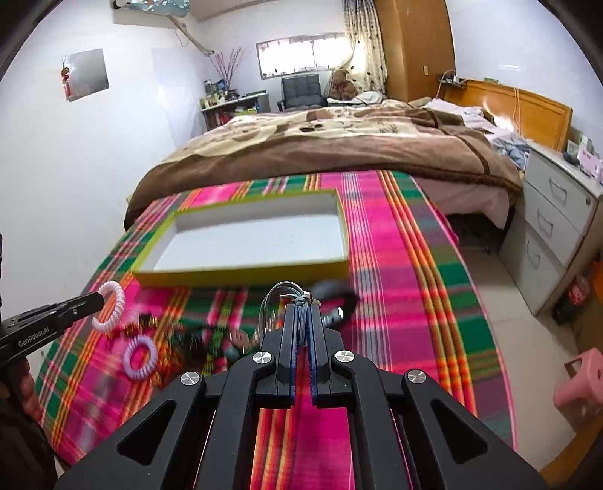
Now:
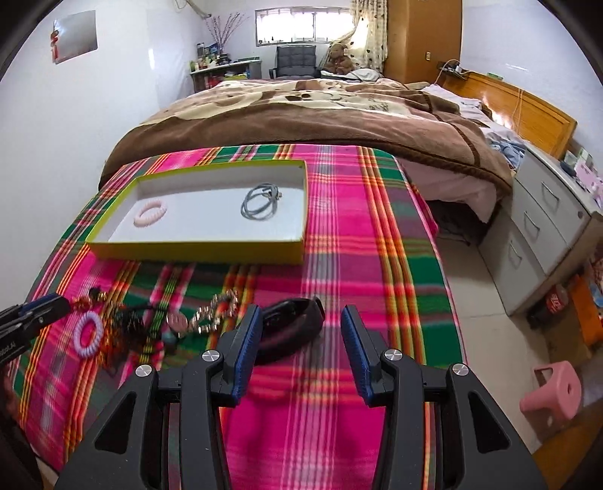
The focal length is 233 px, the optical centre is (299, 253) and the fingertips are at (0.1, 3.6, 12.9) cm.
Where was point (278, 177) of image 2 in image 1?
[312, 206]
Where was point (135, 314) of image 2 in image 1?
[195, 334]
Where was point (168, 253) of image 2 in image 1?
[219, 279]
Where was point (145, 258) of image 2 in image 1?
[194, 285]
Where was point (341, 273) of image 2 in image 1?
[382, 283]
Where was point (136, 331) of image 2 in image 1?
[198, 349]
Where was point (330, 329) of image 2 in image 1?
[380, 332]
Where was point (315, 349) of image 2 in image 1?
[369, 350]
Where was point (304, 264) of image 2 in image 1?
[350, 279]
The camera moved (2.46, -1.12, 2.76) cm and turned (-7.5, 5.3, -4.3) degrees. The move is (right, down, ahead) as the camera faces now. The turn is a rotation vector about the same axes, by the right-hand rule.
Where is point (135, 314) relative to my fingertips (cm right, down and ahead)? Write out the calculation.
Match in image 1: (195, 334)
Lens distortion: too large to triangulate
Depth by eye ≈ 15.6 cm
Right of the camera ≈ -14.0 cm
Down from the camera ≈ 5.3 cm
From the fingertips = (right, down, depth) − fingertips = (-14.0, 5.3, 15.6) − (0.1, 3.6, 12.9) = (-14.1, 1.7, 2.7) cm
Between the fingers? no
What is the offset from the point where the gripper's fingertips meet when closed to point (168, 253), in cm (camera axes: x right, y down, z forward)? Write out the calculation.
Match in image 1: (219, 279)
Lens distortion: too large to triangulate
Depth by eye ≈ 20.6 cm
Right of the camera ≈ -13.1 cm
Down from the camera ≈ 0.0 cm
From the fingertips = (right, down, depth) − fingertips = (-13.1, 0.0, 20.6) − (0.1, 3.6, 12.9) = (-13.2, -3.6, 7.7) cm
Between the fingers? no
